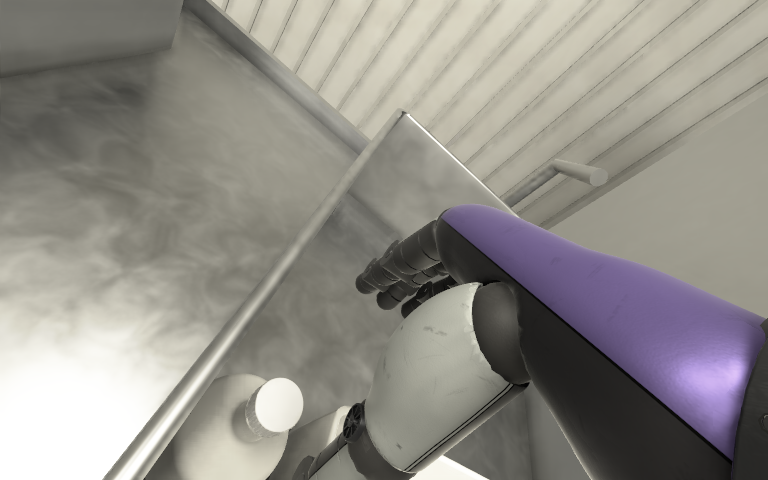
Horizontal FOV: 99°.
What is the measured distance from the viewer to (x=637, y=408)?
74 mm

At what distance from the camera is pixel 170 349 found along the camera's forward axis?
0.400 m

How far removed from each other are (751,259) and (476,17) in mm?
1615

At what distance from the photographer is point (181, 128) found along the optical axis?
598 millimetres

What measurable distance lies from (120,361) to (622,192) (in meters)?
1.184

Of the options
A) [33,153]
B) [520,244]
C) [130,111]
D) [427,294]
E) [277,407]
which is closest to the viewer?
[520,244]

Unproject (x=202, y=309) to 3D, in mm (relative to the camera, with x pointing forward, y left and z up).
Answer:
(448, 246, -94)

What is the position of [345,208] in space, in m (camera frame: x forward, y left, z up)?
(0.763, 0.089, 0.073)

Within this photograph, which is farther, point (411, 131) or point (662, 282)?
point (411, 131)

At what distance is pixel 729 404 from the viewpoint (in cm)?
6.5

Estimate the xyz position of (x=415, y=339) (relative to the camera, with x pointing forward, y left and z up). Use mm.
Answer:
(132, -13, -40)

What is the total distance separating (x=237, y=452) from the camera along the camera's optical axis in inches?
10.01

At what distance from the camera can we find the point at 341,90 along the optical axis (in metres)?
2.068

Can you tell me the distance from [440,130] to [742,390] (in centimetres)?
214.0

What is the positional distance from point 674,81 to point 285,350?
2186 millimetres

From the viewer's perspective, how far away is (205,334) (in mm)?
434

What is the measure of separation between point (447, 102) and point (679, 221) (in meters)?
1.461

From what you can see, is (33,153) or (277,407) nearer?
(277,407)

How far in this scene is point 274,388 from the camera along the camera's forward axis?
236 millimetres

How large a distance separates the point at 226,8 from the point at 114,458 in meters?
2.367

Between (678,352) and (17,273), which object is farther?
(17,273)

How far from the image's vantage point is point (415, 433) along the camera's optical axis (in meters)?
0.132

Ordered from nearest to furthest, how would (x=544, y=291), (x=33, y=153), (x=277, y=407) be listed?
(x=544, y=291), (x=277, y=407), (x=33, y=153)
